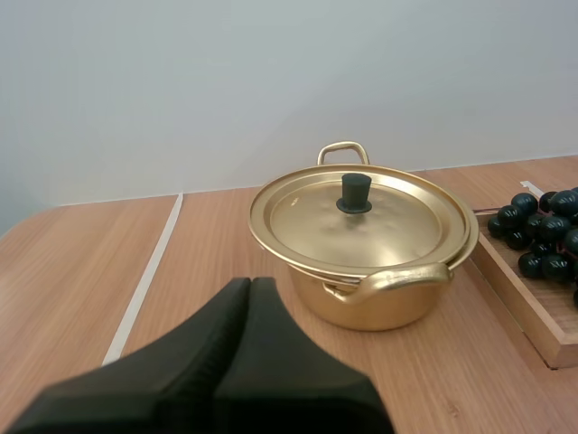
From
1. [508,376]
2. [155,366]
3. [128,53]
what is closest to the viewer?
[155,366]

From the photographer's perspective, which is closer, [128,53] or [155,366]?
[155,366]

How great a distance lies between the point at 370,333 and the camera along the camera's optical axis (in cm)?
27.2

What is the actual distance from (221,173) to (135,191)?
12.6 cm

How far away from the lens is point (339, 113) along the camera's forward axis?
0.45m

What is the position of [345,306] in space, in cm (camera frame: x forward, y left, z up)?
(24.5, -3.5, -6.3)

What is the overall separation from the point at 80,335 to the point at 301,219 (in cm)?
20.9

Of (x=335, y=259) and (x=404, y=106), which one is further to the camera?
(x=404, y=106)

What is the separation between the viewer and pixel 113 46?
390mm

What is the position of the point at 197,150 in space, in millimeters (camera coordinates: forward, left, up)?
(464, 130, 86)

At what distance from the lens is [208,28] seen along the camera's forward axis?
38.7 cm

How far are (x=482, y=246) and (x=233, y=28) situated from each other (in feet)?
1.12

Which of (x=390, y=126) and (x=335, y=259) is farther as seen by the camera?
(x=390, y=126)

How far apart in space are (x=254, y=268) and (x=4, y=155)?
1.226 ft

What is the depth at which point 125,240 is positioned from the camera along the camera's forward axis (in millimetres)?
409

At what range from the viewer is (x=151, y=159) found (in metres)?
0.47

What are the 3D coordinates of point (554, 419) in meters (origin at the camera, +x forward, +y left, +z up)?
(0.209, -0.155, -0.121)

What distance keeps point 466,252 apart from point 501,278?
0.241 ft

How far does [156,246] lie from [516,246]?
0.37 metres

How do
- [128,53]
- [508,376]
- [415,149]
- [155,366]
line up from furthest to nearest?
[415,149] > [128,53] > [508,376] > [155,366]

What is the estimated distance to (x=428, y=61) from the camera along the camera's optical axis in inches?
16.54

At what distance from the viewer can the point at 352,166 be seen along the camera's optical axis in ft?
1.15

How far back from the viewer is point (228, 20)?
384 mm
